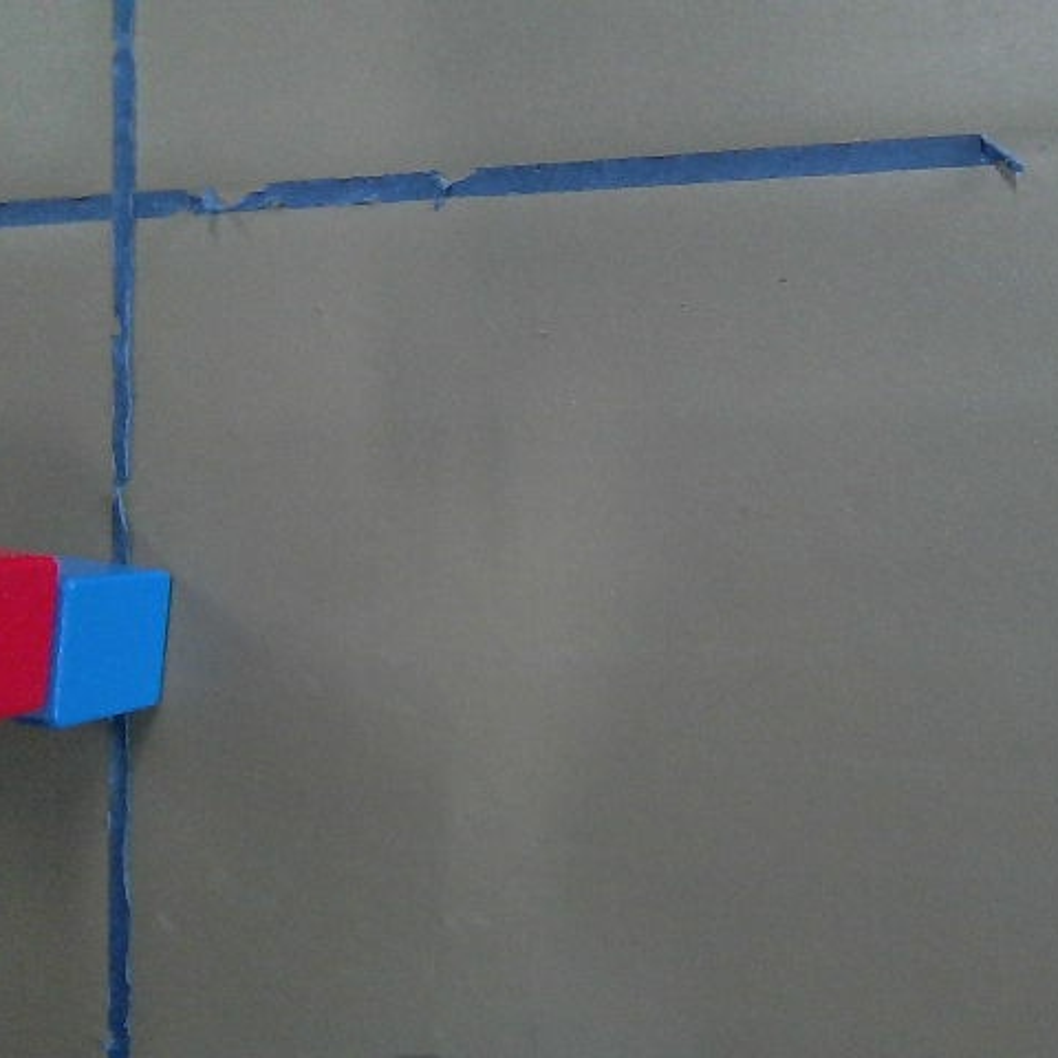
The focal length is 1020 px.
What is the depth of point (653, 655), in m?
0.339
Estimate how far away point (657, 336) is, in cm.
33.8
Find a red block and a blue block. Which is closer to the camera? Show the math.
Red block: at (5, 585), depth ≈ 30.5 cm
Blue block: at (113, 607), depth ≈ 34.6 cm
Depths: 30.5 < 34.6
Answer: red block
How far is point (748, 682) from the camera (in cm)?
33.2
